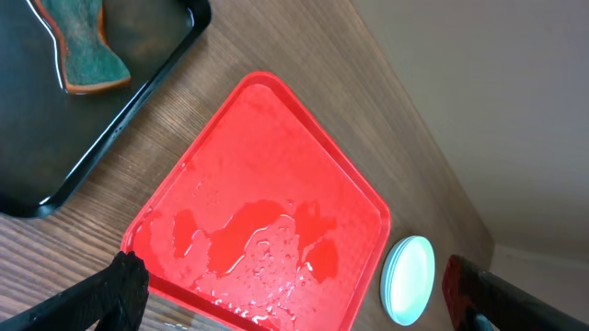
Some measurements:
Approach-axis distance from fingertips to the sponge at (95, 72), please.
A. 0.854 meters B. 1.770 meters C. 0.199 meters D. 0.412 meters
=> C
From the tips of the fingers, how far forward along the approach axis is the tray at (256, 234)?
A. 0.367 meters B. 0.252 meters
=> B
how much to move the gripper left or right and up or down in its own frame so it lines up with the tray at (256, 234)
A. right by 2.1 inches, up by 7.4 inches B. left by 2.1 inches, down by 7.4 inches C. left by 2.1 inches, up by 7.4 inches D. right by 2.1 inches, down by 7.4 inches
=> B
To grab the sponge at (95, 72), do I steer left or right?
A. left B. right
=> A
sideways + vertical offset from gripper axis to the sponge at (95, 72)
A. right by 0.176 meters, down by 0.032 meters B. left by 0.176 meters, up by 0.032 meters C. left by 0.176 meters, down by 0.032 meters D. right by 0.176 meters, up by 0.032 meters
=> B
